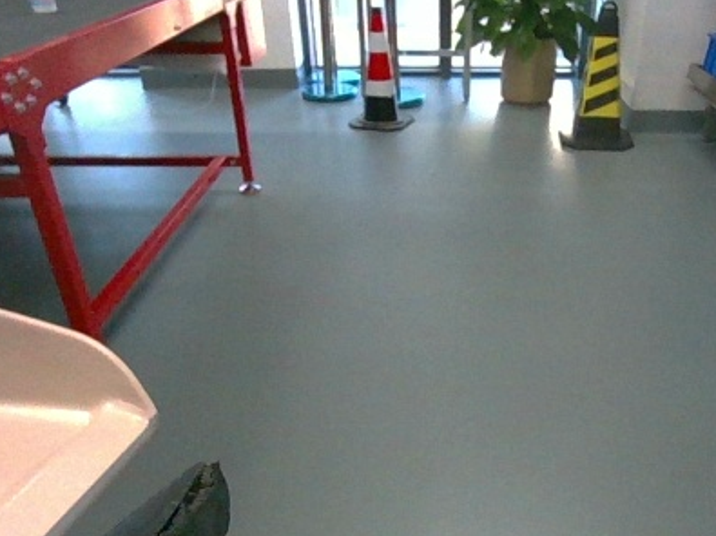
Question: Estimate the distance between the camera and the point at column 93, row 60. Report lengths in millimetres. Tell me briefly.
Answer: The point at column 93, row 60 sits about 1745 millimeters away.

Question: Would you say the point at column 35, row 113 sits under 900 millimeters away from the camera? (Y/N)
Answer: N

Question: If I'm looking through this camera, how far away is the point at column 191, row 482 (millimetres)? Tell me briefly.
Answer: The depth is 94 millimeters.

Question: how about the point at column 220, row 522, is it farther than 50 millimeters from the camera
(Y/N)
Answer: Y

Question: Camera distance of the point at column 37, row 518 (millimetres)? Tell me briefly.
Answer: Estimated at 237 millimeters.

